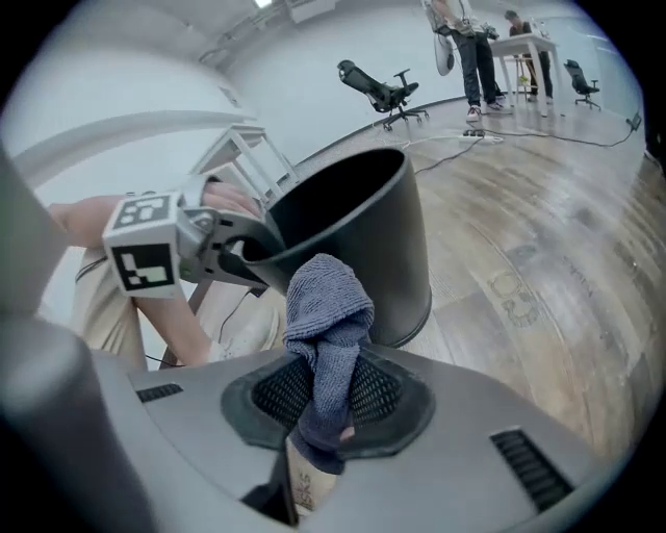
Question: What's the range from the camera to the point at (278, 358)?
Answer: 0.076 m.

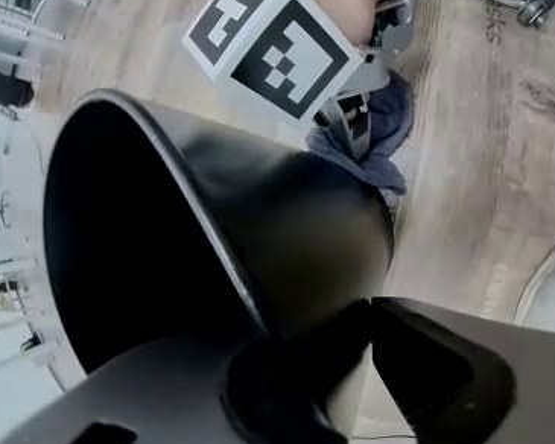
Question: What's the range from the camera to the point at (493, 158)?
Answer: 0.181 m.

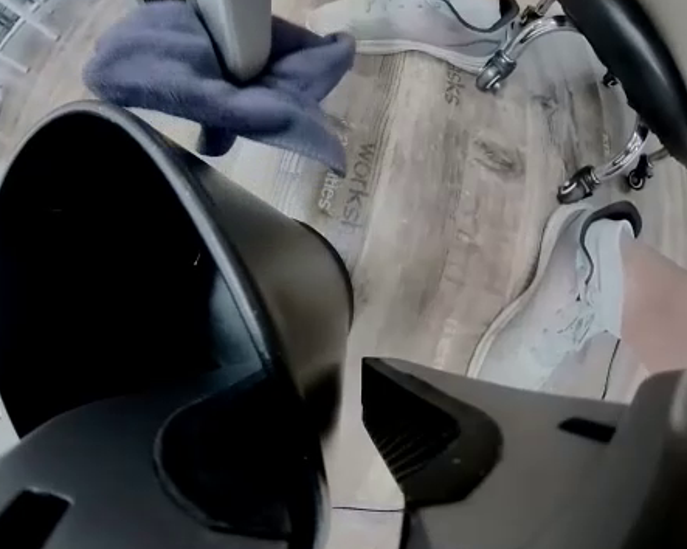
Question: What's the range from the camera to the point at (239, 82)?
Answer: 0.083 m.

